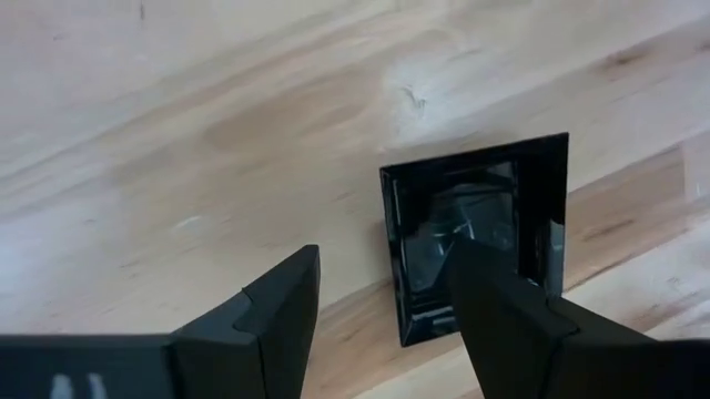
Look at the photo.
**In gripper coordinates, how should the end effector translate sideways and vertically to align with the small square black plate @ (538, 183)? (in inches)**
Right: 1.9 inches; up: 0.9 inches

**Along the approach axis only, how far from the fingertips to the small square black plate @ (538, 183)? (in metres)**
0.014 metres

